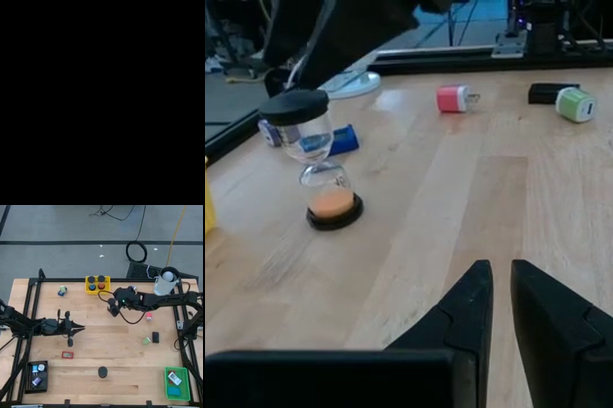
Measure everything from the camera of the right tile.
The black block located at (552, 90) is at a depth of forty-three centimetres.
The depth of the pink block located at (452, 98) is forty-five centimetres.
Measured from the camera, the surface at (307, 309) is twenty-four centimetres away.
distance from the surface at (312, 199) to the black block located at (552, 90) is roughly thirty-one centimetres
